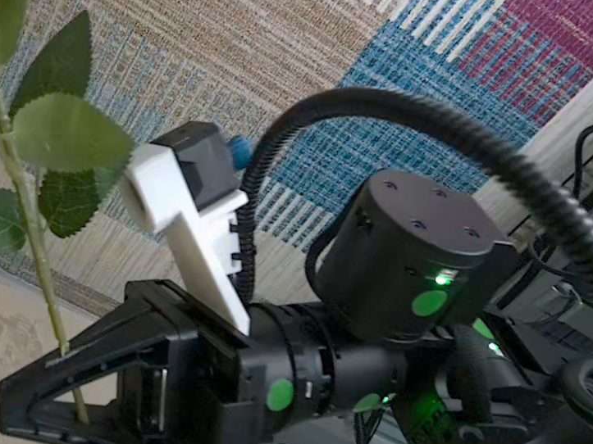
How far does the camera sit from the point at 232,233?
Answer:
243 mm
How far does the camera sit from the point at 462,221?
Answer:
282 mm
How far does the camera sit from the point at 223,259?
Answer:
243 mm
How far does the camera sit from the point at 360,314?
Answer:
276 mm
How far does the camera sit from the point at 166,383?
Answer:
232 mm
